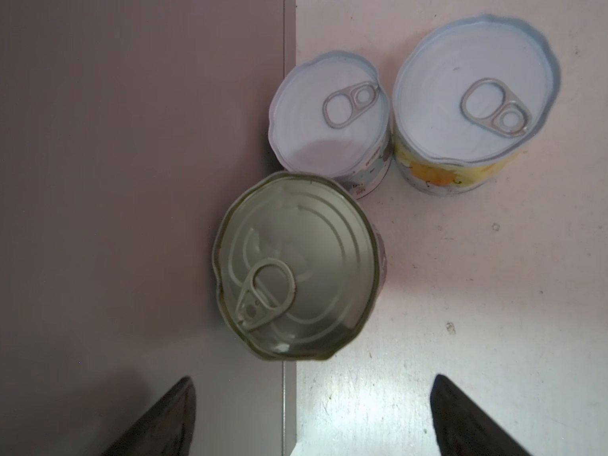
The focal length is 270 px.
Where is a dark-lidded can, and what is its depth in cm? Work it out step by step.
Position in the image: (298, 249)
Edge pixels: (235, 202), (357, 334)
Span in the image = √((357 - 235)² + (334 - 202)²) = 180 px
True span ≈ 7.6 cm
Depth = focal length · true span / span in the image = 270 · 7.6 / 180 = 11.4 cm
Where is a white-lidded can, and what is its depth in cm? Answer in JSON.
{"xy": [330, 105], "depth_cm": 16.0}
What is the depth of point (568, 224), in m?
0.168
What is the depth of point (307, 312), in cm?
10.9
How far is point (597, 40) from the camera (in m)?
0.171
